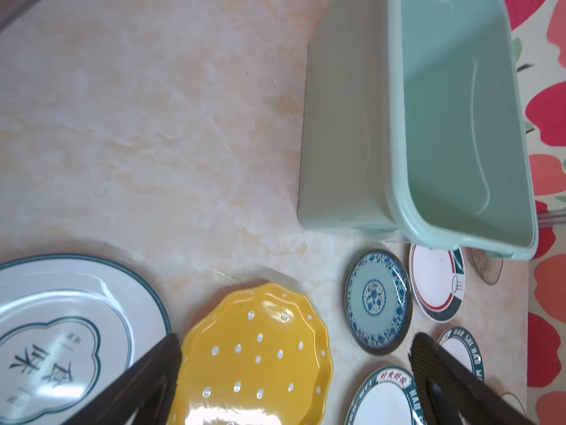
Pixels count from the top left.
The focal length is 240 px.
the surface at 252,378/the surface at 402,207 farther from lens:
surface at 252,378
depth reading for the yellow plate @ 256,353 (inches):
11.4
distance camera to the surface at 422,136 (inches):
15.5
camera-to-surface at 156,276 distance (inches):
10.4
